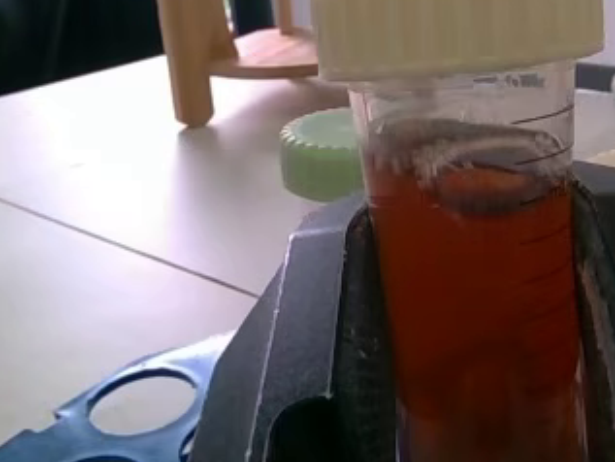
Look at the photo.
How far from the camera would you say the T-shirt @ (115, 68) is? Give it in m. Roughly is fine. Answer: I can't find the T-shirt in this picture.
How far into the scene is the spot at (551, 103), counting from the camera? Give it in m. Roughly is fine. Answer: 0.08 m from the camera.
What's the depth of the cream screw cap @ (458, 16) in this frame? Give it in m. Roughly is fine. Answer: Close to 0.07 m.
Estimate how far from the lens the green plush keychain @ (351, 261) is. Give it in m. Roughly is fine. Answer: I can't see the green plush keychain here.
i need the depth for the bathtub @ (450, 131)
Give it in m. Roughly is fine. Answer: I'd need a view that shows the bathtub, and this one doesn't.
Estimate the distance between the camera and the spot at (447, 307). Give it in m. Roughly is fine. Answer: Around 0.08 m.
